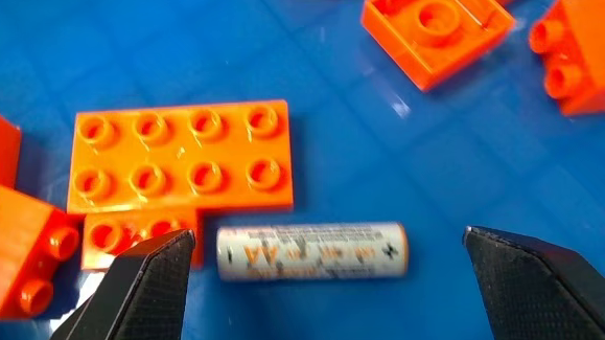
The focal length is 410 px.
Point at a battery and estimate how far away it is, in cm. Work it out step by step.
Pixel: (312, 249)
Endpoints: (216, 254), (407, 249)
Apparent size = √((407 − 216)² + (254 − 249)²) = 191 px
Actual size ≈ 5.0 cm
Depth = focal length × actual size / apparent size = 410 × 5.0 / 191 = 10.7 cm
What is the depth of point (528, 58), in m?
0.137
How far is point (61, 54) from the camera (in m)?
0.145
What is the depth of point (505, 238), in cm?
8.7
